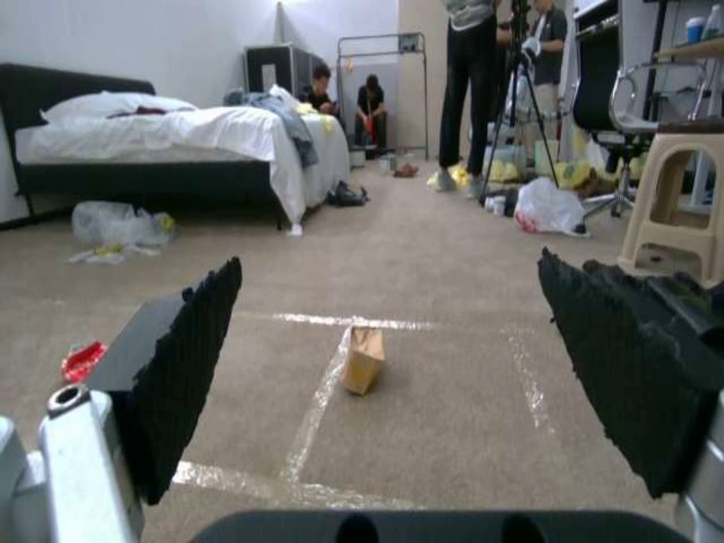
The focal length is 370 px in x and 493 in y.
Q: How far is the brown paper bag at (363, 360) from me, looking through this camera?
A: About 0.91 m from the camera.
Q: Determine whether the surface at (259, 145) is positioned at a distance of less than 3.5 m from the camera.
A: yes
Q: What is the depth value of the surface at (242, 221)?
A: It's roughly 2.51 m from the lens.
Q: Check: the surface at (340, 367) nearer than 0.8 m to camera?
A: no
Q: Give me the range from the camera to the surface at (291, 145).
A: The camera is 2.27 m from the surface at (291, 145).
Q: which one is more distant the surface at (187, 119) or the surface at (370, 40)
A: The surface at (370, 40) is the more distant one.
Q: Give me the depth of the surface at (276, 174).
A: Close to 2.18 m.
